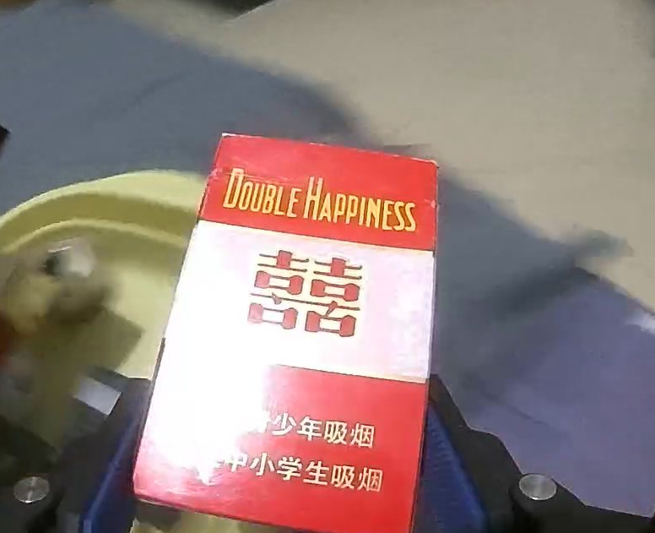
Q: So how far away from us is the spot at (x=283, y=434) in this picture (inches)? Answer in JSON.
A: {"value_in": 3.7}
Q: Is the camera closer to the spot at (x=650, y=233) than to the spot at (x=477, y=35)? Answer in JSON.
A: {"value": true}
Q: Can you see whether the spot at (x=403, y=271) or the spot at (x=234, y=0) is farther from the camera? Answer in JSON.
A: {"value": "spot at (x=234, y=0)"}
Q: Find the distance between the spot at (x=121, y=420) and the camera. (in inches) Answer in JSON.
A: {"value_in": 3.7}
Q: Checking: how far is the spot at (x=482, y=459) from my camera right now (inches)? Answer in JSON.
A: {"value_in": 3.5}
Q: So how far is the spot at (x=121, y=420) from the spot at (x=482, y=459) (inches)? Answer in JSON.
A: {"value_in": 2.7}
